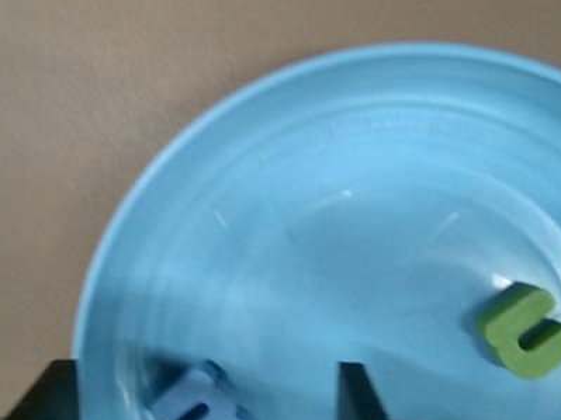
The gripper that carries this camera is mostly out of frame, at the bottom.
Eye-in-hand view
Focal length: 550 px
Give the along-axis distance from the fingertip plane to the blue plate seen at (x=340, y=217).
1.5 cm.
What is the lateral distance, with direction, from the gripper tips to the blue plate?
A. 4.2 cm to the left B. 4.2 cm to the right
B
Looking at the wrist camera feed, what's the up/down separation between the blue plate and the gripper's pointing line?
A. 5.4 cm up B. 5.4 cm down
A
